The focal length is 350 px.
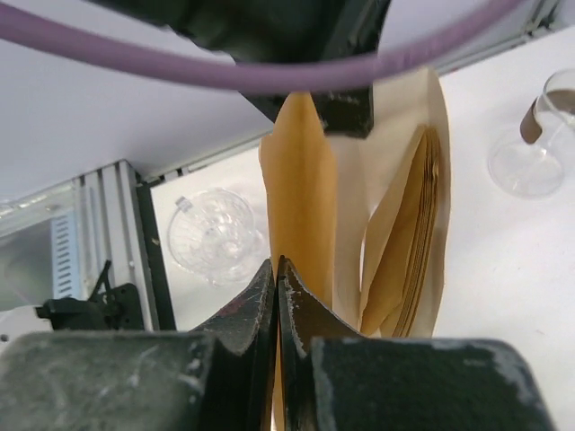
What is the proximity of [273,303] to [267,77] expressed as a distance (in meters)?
0.065

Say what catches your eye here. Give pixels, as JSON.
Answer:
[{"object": "brown band", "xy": [530, 130]}, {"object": "single brown paper coffee filter", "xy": [298, 179]}, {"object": "purple cable", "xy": [180, 67]}, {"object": "clear ribbed plastic dripper", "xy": [216, 235]}]

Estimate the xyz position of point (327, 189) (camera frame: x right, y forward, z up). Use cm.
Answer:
(1.7, 15.0, 1.3)

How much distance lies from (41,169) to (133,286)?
247 mm

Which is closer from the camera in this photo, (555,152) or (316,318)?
(316,318)

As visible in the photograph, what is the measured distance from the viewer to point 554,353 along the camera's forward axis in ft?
1.174

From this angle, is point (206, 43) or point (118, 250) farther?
point (118, 250)

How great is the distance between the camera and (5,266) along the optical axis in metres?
0.517

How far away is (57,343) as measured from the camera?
0.108 ft

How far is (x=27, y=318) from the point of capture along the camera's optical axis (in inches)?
11.22

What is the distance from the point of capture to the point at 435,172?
8.91 inches

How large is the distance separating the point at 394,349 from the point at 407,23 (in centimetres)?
59.5

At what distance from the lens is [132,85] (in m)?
0.462

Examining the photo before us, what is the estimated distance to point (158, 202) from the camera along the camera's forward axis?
518mm

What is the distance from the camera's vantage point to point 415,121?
0.240 meters

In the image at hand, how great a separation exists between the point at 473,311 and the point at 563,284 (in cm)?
10.4

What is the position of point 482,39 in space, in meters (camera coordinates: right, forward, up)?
(0.322, 0.575, 0.295)
